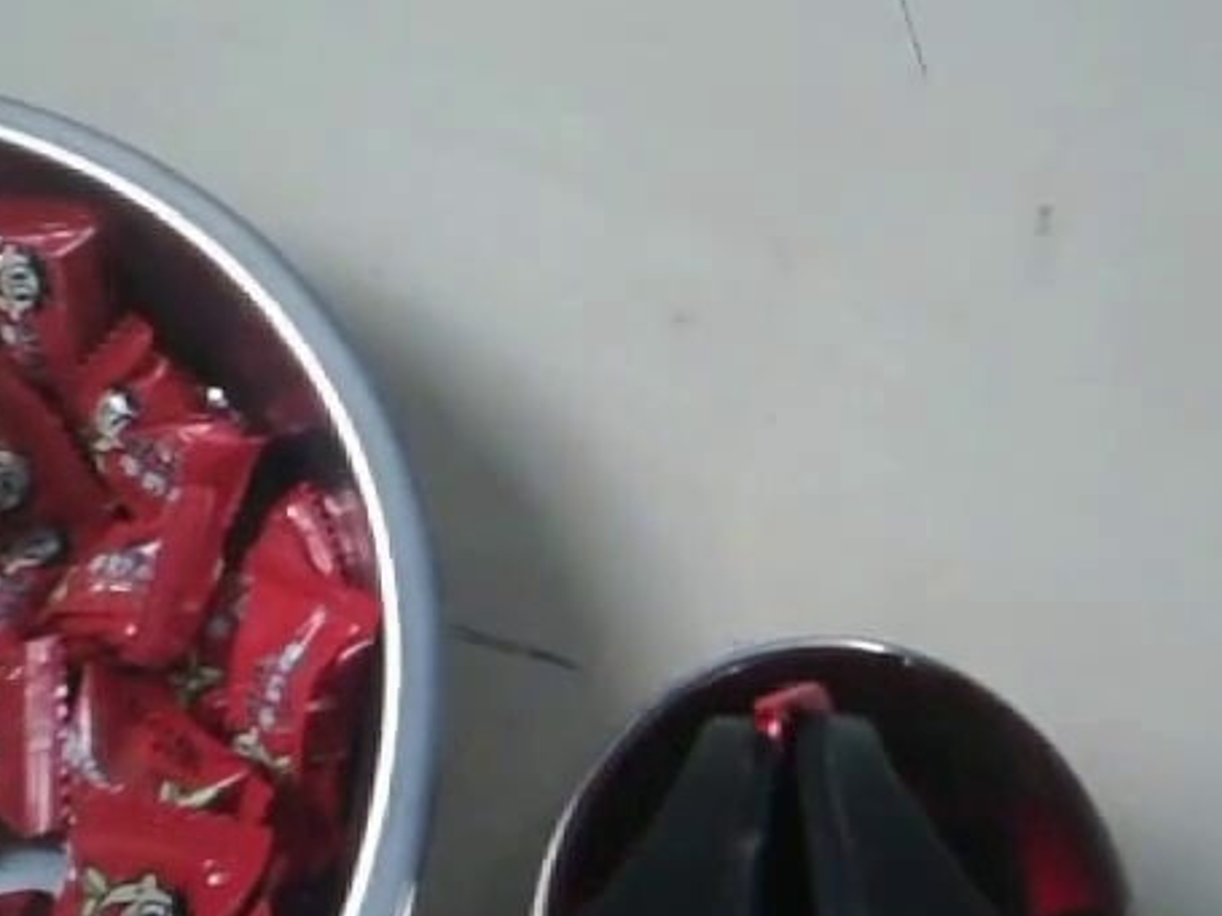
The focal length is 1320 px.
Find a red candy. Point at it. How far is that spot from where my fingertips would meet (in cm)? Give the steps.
Where the fingertips would meet: at (787, 809), depth: about 12.0 cm
Red candy: at (30, 261), depth: about 22.5 cm
Ahead = object depth - fingertip depth = 22.5 - 12.0 = 10.5 cm
Right of the fingertips: about -12.8 cm
Down from the fingertips: about -6.5 cm
Straight-line distance = sqrt(ahead^2 + right^2 + down^2) = sqrt(10.5^2 + (-12.8)^2 + (-6.5)^2) = 17.8 cm
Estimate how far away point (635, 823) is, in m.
0.152
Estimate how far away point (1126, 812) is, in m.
0.231
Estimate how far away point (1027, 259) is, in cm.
28.0
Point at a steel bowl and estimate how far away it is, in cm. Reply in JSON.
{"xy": [235, 312], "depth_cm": 22.2}
